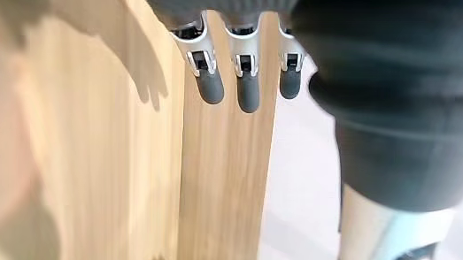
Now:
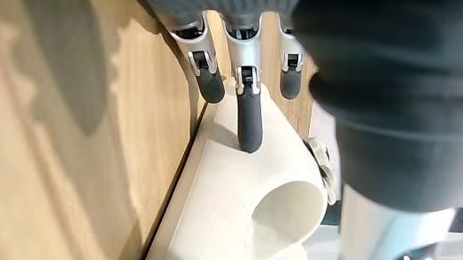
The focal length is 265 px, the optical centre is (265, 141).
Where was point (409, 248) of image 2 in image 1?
on the gripper
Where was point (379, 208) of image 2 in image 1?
on the gripper
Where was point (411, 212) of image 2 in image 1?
on the gripper
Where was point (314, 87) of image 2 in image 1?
on the gripper
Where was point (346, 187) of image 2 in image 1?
on the gripper
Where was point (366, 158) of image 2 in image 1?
on the gripper
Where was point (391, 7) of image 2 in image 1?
on the gripper
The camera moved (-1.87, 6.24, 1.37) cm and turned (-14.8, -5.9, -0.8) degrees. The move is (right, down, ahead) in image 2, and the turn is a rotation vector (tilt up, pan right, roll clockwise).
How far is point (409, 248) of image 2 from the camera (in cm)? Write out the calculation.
Match in image 1: it moves with the camera, so can't triangulate
Depth by eye ≈ 7.0 cm
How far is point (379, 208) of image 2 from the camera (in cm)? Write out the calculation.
Match in image 1: it moves with the camera, so can't triangulate
Depth by eye ≈ 6.4 cm
